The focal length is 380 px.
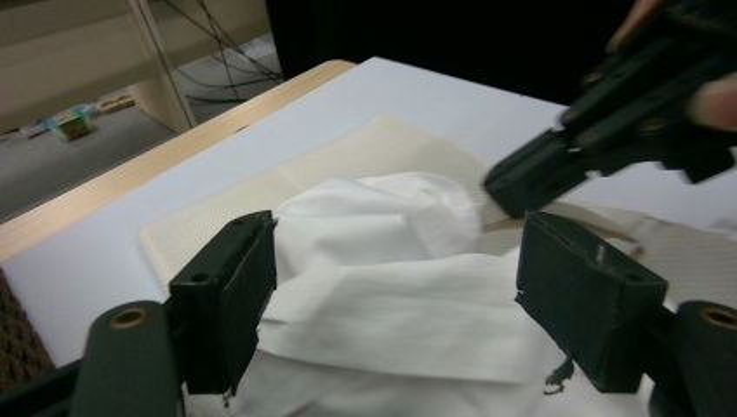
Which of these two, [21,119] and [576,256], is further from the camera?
[21,119]

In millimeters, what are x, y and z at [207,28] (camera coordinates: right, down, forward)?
(-682, -764, 1589)

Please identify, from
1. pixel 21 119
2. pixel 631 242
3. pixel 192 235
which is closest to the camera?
pixel 631 242

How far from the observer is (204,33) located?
1.593 metres

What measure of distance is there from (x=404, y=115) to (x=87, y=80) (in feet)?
4.618

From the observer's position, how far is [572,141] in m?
0.170

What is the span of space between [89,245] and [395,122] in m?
0.348

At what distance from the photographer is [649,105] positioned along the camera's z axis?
0.144 meters

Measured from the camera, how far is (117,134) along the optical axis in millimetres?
1946

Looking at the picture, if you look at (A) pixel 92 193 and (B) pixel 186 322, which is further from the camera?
(A) pixel 92 193

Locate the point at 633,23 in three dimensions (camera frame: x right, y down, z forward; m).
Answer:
(0.116, -0.081, 0.163)

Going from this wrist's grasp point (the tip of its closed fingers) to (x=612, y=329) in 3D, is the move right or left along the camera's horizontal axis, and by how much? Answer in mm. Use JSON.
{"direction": "right", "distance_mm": 34}

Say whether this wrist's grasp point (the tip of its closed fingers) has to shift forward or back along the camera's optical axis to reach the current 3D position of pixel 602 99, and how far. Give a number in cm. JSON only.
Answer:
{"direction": "forward", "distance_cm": 4.9}

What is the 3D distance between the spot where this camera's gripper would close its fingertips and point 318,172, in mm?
300

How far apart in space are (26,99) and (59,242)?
129.2 cm

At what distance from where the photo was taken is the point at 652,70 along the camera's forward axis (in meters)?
0.153

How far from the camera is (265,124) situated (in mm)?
494

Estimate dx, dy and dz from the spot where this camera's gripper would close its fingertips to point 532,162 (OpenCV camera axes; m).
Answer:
(0.065, -0.029, 0.058)

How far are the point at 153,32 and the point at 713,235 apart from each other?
67.67 inches

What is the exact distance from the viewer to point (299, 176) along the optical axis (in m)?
0.401

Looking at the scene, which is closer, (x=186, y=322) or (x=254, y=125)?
(x=186, y=322)

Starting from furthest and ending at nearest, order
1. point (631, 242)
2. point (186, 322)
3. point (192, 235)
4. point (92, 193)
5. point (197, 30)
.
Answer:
point (197, 30) → point (92, 193) → point (192, 235) → point (631, 242) → point (186, 322)

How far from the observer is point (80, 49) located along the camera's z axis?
1.293 metres

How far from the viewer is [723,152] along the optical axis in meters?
0.147

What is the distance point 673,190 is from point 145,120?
7.428 ft

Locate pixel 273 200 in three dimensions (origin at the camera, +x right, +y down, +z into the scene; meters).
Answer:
(-0.094, -0.008, 0.376)

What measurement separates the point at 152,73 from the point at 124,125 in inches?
26.85
